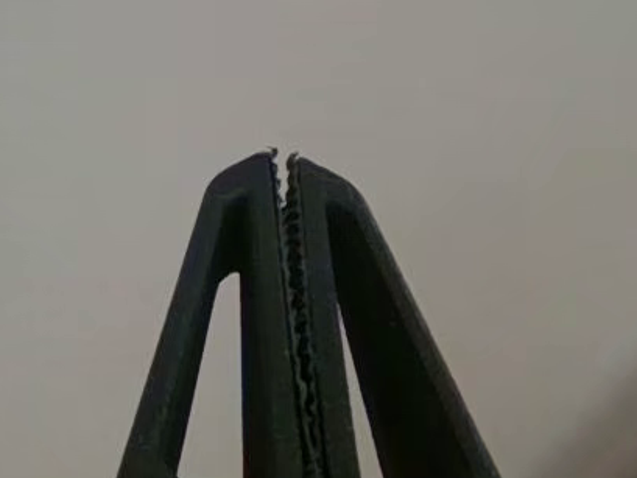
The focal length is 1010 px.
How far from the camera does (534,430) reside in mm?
742

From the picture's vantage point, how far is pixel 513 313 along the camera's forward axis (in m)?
0.626

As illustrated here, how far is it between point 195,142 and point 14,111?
3.34 inches

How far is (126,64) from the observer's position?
42.6cm

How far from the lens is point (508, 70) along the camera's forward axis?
477 millimetres

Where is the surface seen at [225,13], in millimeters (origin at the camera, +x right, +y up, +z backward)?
(-40, 95, -419)

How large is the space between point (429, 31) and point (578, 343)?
0.289 metres

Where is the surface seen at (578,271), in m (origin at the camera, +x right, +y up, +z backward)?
(0.147, -0.019, -0.606)

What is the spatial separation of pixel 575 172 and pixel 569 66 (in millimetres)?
75

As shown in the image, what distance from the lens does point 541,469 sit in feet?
2.597

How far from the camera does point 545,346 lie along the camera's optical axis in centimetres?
66.0

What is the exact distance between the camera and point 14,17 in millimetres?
397

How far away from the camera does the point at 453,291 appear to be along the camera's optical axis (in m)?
0.597

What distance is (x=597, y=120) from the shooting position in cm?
51.4

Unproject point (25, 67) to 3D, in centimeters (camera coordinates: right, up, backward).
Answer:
(-12.5, 7.3, -41.6)
